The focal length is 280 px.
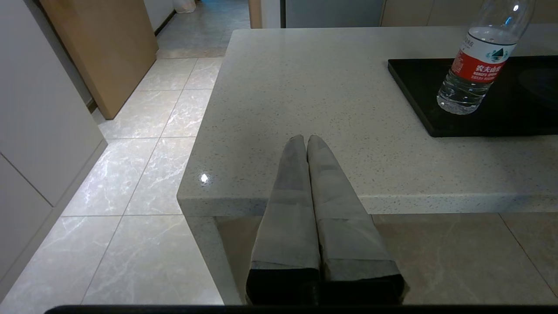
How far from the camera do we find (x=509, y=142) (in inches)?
17.31

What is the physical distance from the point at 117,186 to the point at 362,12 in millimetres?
1783

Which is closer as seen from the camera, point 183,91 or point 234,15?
point 183,91

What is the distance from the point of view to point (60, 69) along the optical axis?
1.440 meters

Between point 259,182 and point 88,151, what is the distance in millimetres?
1665

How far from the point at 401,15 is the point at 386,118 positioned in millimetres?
1692

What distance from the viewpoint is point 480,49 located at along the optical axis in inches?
16.21

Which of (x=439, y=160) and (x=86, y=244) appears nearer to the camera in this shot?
(x=439, y=160)

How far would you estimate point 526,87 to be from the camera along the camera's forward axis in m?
0.516

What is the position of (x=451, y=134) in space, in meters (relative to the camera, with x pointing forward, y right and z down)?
(0.446, 0.269, -0.042)

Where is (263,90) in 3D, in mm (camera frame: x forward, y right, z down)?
(570, -34, -141)

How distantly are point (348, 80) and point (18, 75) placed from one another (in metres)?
1.429

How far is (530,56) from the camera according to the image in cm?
62.5

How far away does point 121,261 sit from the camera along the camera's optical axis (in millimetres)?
1232

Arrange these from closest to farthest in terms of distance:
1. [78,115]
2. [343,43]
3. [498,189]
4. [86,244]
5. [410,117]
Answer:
1. [498,189]
2. [410,117]
3. [343,43]
4. [86,244]
5. [78,115]

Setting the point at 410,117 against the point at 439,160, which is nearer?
the point at 439,160

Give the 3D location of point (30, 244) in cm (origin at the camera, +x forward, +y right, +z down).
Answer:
(125.6, -111.9, 37.3)

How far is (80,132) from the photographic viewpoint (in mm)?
1584

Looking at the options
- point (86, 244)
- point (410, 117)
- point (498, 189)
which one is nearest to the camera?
point (498, 189)

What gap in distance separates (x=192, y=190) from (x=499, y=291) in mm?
1313

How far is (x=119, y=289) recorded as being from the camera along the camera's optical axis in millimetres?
1142

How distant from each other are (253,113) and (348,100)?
181 mm

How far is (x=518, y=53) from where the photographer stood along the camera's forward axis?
653 mm
